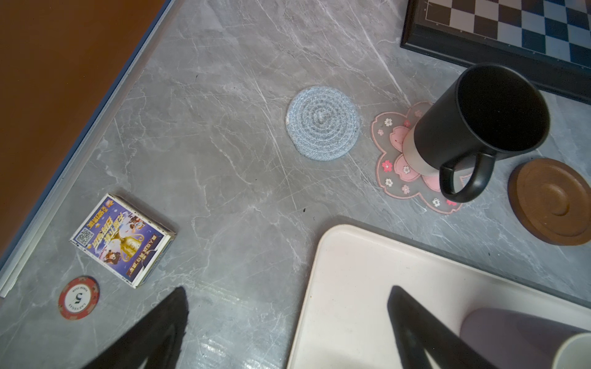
1. how far forward must the claw go to be level with the blue-grey coaster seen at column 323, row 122
(in inches) Number only.
9.1
2. End effector frame, image vertical: up or down toward the blue-grey coaster?
up
3. Would a move to the left bring the gripper in line with the red poker chip? Reply YES or NO.
YES
4. How much lateral travel brings the tool tip in line with the blue-grey coaster, in inches?
right 2.1
5. Report the distance the red poker chip lies ahead of the fingertips along the gripper's heading. (in inches) Number only.
3.5
